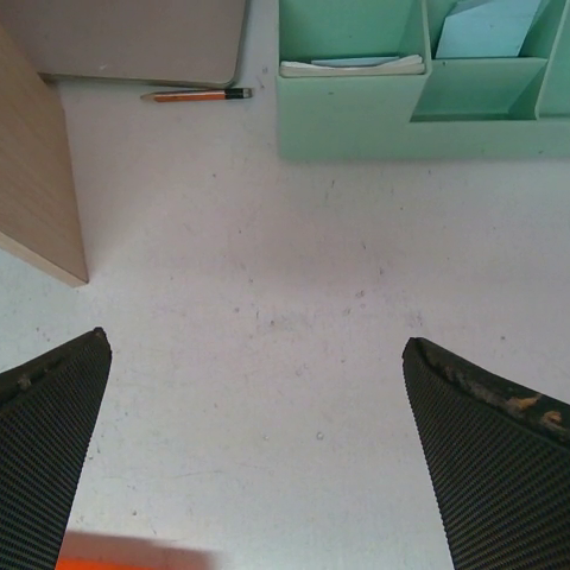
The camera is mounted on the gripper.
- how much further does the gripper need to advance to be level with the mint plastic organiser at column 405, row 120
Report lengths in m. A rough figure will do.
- 0.18 meters.
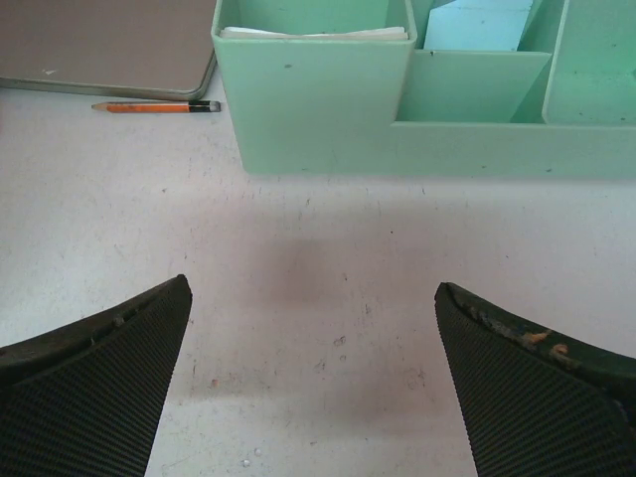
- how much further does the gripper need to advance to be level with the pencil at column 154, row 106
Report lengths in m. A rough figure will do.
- 0.15 meters.
